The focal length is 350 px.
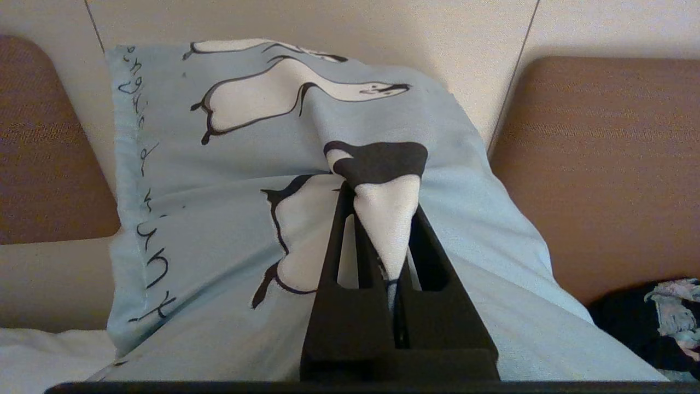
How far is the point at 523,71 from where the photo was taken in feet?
1.43

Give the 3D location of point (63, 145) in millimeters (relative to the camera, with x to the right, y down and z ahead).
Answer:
(-364, -67, 442)

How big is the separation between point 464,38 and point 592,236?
0.42 metres

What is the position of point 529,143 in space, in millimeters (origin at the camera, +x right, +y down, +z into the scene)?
(246, -74, 473)

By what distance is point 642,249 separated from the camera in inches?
24.21

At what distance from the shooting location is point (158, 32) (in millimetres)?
383

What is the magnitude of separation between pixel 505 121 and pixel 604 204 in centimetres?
22.9

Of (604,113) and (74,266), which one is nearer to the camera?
(604,113)

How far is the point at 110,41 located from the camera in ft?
1.26

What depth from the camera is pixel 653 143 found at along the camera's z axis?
0.48 meters

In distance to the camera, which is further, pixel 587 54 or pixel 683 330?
pixel 683 330

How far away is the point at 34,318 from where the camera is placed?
25.12 inches

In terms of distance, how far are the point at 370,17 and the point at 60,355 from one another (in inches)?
26.87

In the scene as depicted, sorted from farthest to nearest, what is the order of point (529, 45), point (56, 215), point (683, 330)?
1. point (683, 330)
2. point (56, 215)
3. point (529, 45)

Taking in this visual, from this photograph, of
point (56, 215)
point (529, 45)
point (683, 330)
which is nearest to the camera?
point (529, 45)

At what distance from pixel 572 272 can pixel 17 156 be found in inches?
35.03

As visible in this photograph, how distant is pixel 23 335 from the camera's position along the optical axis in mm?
580

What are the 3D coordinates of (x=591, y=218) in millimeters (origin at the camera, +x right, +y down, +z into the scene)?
(393, 33, 559)

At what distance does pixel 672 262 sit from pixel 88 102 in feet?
3.20

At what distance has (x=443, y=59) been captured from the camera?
42.2cm

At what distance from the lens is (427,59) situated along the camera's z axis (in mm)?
421

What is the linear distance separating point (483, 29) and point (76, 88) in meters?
0.48
